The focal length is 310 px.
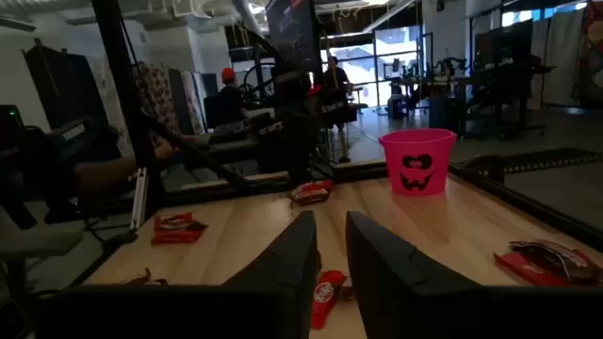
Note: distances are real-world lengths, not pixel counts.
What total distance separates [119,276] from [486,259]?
538 millimetres

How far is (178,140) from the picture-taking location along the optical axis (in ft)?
2.367

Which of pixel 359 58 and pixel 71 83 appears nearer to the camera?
pixel 71 83

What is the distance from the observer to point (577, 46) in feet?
13.912

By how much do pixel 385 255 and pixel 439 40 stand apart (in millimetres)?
5821

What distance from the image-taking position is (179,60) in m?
4.605

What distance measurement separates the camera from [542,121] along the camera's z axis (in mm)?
4442

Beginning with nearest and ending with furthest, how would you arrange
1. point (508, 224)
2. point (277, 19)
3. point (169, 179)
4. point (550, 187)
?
point (508, 224) → point (169, 179) → point (277, 19) → point (550, 187)

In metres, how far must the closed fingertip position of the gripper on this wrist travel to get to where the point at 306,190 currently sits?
0.569

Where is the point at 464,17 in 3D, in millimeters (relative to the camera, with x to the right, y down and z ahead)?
(2591, -2495, 4909)

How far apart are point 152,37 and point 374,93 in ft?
11.516

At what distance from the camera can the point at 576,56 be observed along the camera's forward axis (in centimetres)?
425.4

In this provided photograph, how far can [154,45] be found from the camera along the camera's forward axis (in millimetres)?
4504

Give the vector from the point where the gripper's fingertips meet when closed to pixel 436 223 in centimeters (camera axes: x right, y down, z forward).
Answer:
(21.0, 6.8, 40.2)

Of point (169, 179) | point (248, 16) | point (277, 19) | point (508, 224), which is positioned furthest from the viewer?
point (248, 16)

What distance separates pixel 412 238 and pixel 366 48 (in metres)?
4.974

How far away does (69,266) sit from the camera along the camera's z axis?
54.0 cm

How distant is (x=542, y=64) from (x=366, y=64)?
8.487ft

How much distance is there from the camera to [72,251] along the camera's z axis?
60.0 cm

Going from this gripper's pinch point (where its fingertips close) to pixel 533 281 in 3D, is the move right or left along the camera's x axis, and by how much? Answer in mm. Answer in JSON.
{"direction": "right", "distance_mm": 248}

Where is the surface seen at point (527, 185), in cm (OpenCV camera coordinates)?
(188.3, 12.0, 257.2)

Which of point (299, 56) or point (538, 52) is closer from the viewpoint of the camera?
point (299, 56)

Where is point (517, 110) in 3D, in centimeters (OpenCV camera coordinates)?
(296.3, -85.1, 422.4)

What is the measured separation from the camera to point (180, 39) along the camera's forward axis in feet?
14.989

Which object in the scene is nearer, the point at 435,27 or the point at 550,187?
the point at 550,187

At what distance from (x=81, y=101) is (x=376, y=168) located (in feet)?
6.858

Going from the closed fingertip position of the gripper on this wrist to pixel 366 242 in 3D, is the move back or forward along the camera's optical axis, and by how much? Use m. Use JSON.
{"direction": "back", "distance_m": 0.029}
